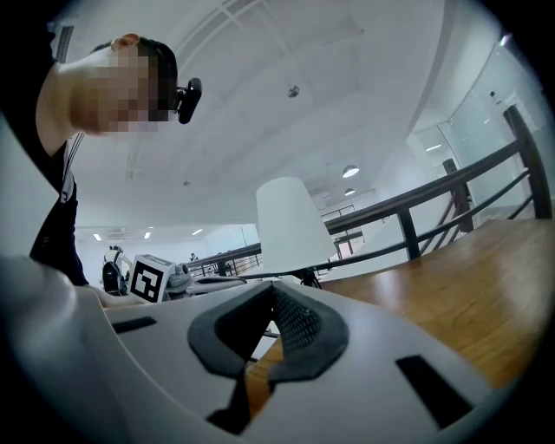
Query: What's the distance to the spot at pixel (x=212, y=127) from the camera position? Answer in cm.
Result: 240.5 centimeters
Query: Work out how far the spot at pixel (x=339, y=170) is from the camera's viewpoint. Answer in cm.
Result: 575.5 centimeters
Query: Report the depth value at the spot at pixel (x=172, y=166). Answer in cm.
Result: 293.0 centimeters
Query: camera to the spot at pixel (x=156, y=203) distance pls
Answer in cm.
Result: 333.8 centimeters
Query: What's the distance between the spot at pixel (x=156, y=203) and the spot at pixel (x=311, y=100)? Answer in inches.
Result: 208.6 inches
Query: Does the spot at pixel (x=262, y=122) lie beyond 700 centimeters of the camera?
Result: No
